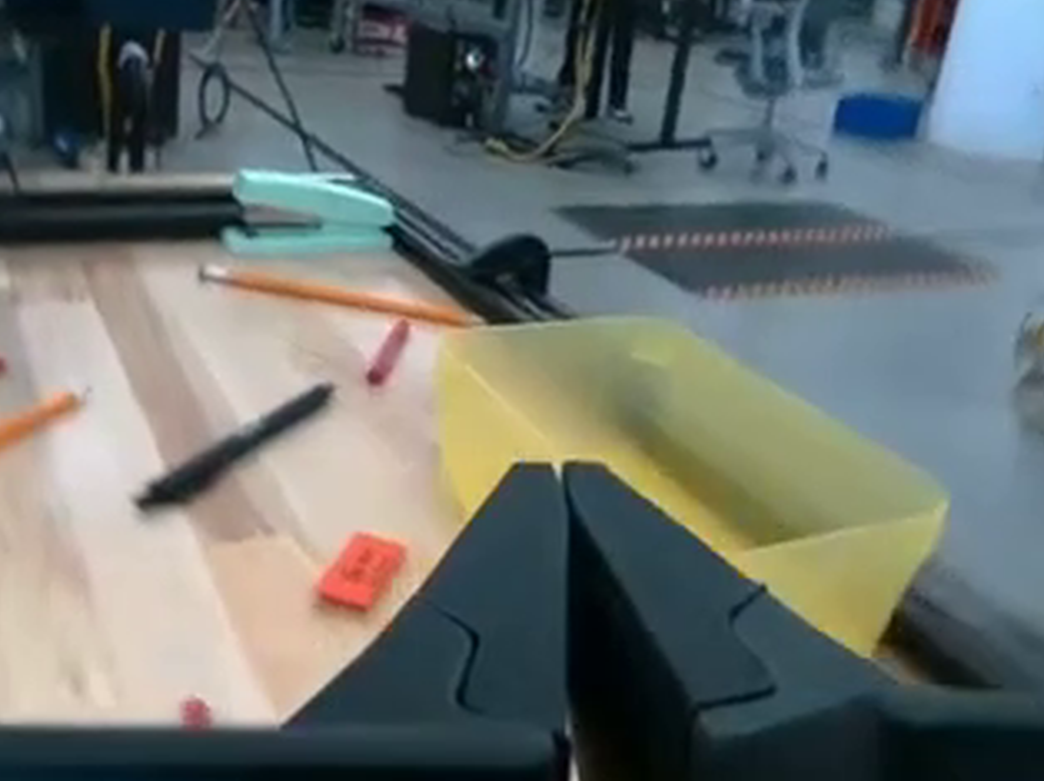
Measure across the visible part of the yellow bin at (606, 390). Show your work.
Real size ~ 20.1 cm
Edges: (435, 370), (933, 547)
Apparent size = sqrt((933 - 435)**2 + (547 - 370)**2) = 529 px
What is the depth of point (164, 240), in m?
0.750
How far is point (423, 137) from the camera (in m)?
4.789
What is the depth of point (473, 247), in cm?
75.7
